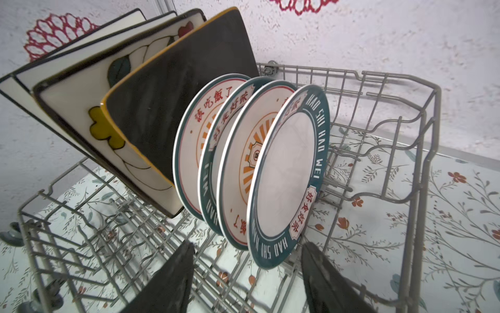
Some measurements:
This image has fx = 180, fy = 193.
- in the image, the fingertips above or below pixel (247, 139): below
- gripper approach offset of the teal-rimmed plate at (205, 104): 12.7 cm
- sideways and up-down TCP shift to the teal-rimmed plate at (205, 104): left 4.3 cm; up 4.6 cm
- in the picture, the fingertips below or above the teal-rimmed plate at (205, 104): below
